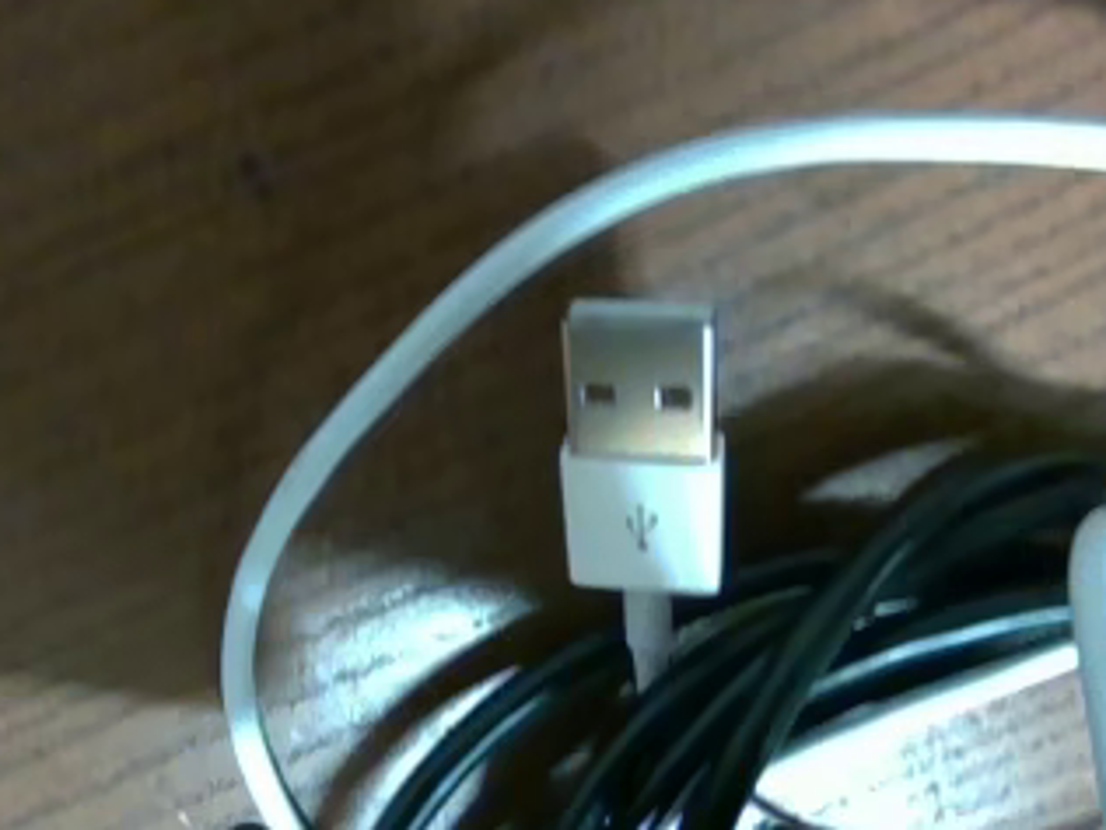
the silver USB plug at pixel (635,344) span across: 1.2 centimeters.
